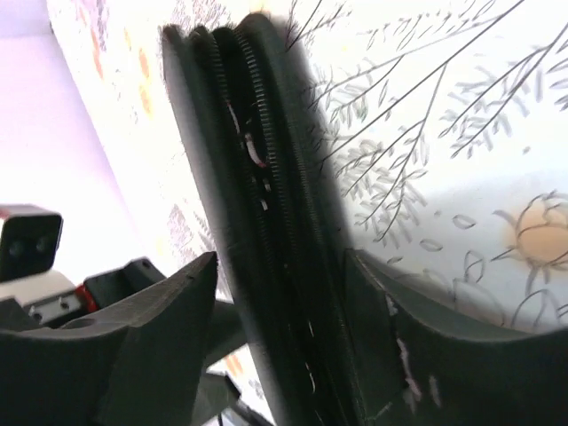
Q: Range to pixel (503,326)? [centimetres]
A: 10.2 centimetres
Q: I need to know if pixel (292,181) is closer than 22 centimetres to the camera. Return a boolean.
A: true
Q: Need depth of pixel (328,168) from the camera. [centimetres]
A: 14.2 centimetres
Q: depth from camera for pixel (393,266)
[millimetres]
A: 131 millimetres
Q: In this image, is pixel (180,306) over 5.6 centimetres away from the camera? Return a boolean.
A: true
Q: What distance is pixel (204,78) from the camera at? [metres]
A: 0.127 metres
